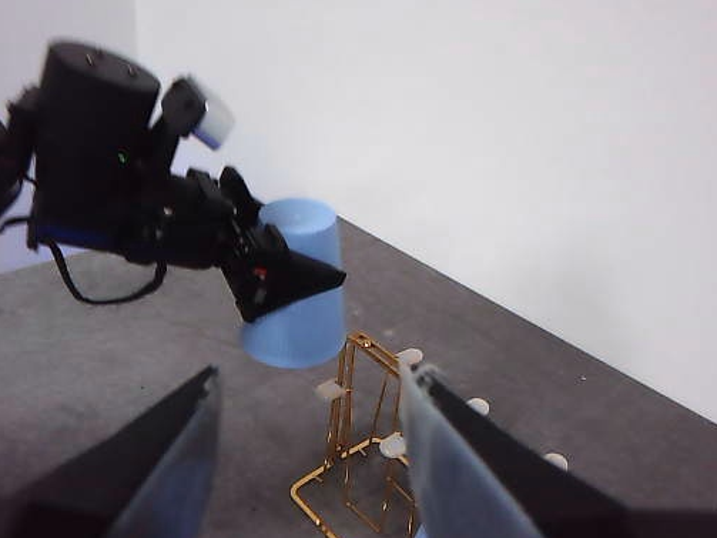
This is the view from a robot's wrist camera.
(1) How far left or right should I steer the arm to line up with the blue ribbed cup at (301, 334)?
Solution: left: 1.6 cm
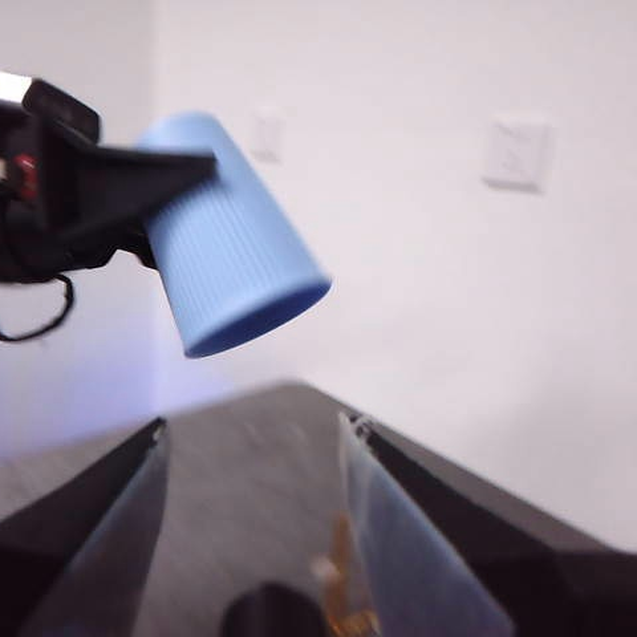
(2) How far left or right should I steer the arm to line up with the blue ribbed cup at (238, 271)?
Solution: left: 1.2 cm
